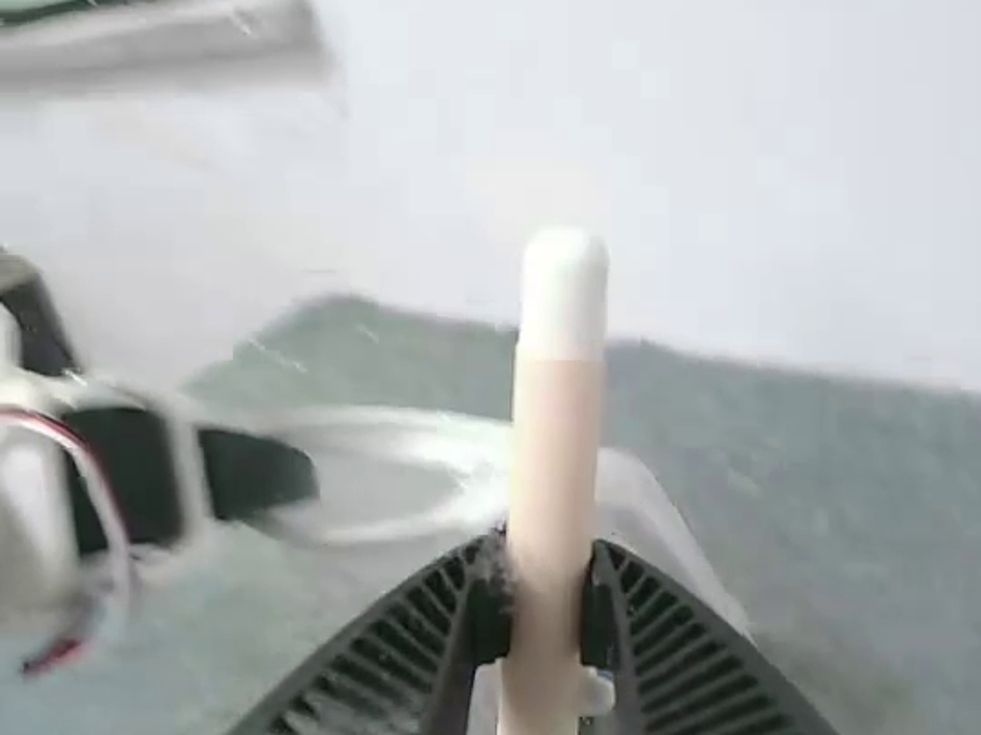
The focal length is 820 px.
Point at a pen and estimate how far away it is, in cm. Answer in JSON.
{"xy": [554, 426], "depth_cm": 12.0}
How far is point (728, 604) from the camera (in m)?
0.459
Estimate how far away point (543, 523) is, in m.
0.124
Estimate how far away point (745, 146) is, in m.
0.570
